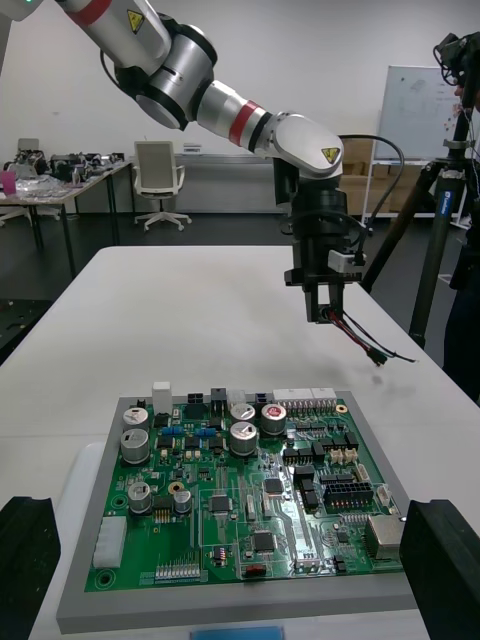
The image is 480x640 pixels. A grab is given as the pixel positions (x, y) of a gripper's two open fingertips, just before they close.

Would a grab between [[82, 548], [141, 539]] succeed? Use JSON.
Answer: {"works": true}

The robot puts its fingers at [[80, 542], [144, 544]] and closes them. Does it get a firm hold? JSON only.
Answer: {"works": true}

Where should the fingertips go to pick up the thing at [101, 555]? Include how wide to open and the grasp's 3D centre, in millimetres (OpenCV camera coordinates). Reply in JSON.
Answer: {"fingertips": [[77, 547], [146, 541]], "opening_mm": 35, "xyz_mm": [-64, 117, 204]}

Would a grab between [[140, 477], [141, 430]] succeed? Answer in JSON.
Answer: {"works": false, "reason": "blocked"}

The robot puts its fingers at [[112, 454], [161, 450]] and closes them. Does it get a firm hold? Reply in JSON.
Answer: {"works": true}

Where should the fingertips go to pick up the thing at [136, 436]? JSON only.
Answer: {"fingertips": [[106, 459], [166, 446]]}

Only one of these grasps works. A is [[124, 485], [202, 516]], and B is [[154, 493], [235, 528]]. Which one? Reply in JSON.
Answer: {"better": "A", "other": "finger_hits_object"}

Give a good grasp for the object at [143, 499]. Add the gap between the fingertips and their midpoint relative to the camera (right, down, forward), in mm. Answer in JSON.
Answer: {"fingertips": [[150, 533], [155, 475]], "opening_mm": 39, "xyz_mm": [-47, 105, 226]}

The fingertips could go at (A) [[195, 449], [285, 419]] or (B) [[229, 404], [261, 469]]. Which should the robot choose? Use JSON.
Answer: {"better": "B", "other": "blocked"}

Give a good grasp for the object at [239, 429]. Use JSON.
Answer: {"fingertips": [[237, 401], [248, 474]]}

